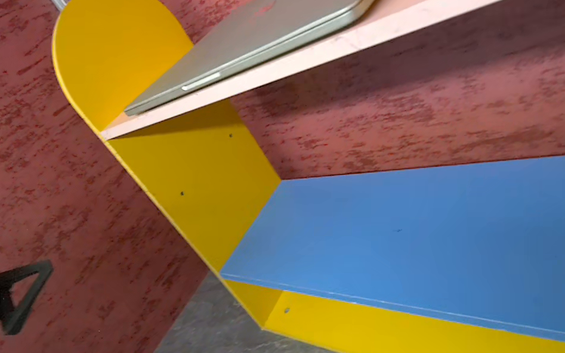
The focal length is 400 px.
Of pixel (456, 105) and pixel (366, 36), the more remote from the camera is pixel (456, 105).
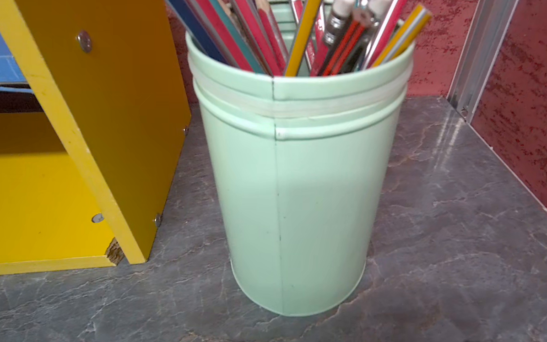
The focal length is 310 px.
Of pixel (238, 174) and pixel (128, 282), the more remote from the camera is pixel (128, 282).
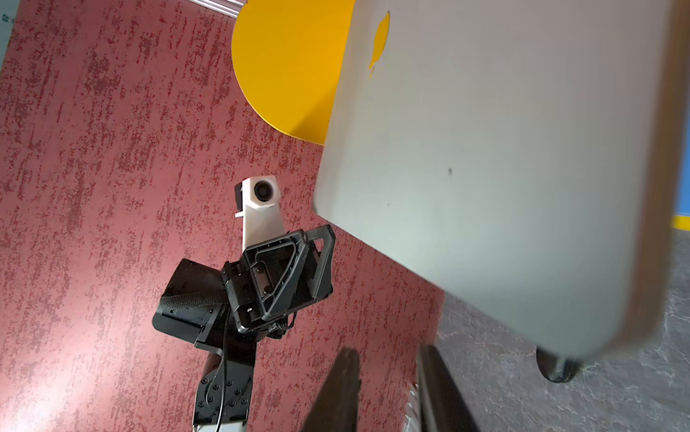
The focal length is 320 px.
Of pixel (483, 370) and pixel (290, 306), the more remote from the camera is pixel (483, 370).
